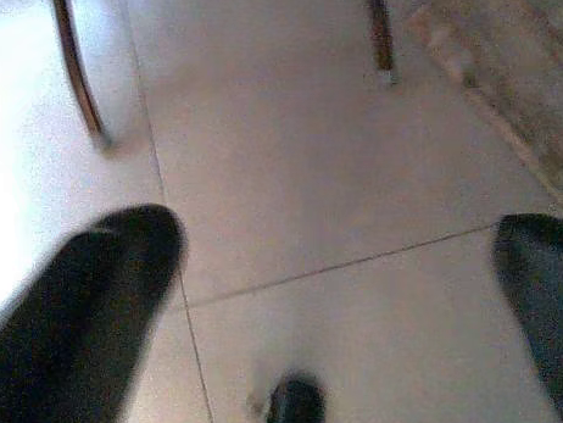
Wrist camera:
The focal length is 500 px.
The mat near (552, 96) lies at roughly 0.653 m from the camera.
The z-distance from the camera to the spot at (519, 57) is 0.664 m.
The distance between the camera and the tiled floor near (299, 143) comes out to 0.660 m.
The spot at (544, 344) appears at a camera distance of 0.086 m.
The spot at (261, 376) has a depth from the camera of 0.614 m.
